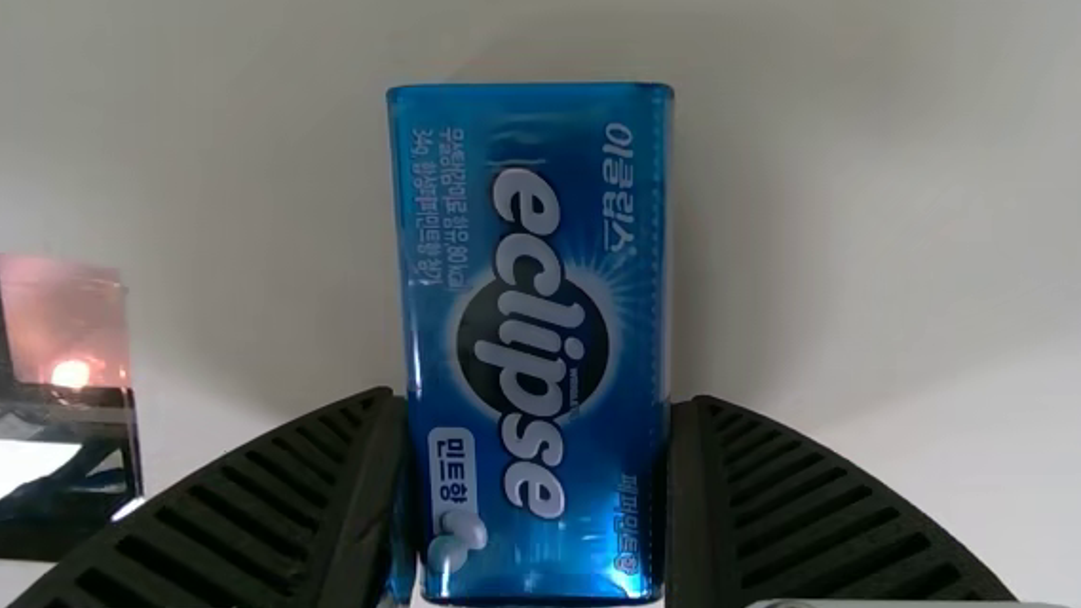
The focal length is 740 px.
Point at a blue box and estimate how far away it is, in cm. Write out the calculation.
Location: (529, 185)
Opposite edges: (530, 84), (530, 605)
Size in the image = 605 − 84 = 521 px
Real size ≈ 7.5 cm
Distance from the camera = focal length × real size / size in the image = 740 × 7.5 / 521 = 10.7 cm
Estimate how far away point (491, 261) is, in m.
0.102
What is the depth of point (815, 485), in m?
0.098
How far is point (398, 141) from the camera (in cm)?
10.0
